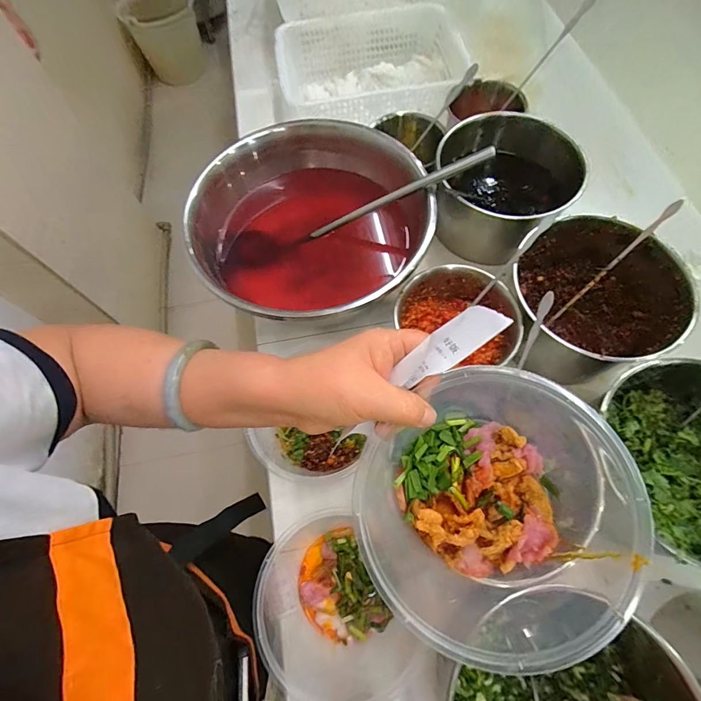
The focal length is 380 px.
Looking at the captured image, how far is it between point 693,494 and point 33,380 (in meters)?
0.648

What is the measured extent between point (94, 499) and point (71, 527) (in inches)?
0.76

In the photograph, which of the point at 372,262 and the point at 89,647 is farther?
the point at 372,262

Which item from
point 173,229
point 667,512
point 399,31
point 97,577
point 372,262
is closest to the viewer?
point 97,577

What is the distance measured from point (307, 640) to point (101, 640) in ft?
1.050

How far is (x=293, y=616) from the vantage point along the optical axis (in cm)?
45.0

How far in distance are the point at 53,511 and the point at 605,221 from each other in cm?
66.1

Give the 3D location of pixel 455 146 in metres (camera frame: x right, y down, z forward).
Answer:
(0.174, -0.337, 0.622)

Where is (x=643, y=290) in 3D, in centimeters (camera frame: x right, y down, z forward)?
(42.3, -8.7, 54.3)

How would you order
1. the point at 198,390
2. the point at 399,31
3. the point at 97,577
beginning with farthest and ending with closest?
the point at 399,31 > the point at 198,390 > the point at 97,577

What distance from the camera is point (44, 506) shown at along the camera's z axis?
0.682 ft

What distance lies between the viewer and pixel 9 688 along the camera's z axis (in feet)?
0.510

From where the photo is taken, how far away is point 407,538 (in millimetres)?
466

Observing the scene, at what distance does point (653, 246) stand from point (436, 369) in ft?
1.476

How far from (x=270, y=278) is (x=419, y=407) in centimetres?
42.6

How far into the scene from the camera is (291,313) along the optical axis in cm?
46.8

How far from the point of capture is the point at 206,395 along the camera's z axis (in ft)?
0.874

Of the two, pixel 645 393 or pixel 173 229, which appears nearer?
pixel 645 393

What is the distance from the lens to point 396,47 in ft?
2.757

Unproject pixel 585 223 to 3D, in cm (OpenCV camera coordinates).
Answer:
(32.9, -17.8, 52.6)

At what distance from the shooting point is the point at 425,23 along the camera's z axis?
81.4cm

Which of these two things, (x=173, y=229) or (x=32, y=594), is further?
(x=173, y=229)

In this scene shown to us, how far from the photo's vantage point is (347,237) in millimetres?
593
